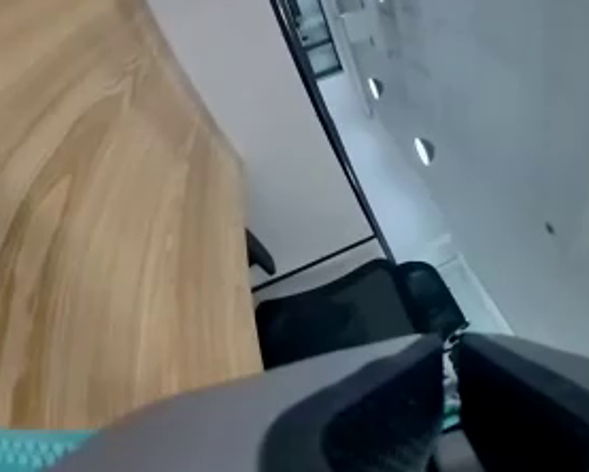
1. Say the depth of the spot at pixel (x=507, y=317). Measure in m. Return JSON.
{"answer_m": 4.53}
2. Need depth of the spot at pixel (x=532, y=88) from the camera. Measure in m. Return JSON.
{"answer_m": 2.65}
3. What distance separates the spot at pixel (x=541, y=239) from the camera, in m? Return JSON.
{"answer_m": 3.87}
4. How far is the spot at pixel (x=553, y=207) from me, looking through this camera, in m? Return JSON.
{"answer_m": 3.26}
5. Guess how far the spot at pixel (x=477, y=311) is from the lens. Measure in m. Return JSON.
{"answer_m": 4.81}
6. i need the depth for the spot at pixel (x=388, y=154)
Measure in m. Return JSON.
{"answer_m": 6.36}
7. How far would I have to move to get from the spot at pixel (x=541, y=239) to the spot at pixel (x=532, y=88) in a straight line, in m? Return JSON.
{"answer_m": 2.47}
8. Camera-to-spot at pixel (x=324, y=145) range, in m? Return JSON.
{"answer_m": 0.90}
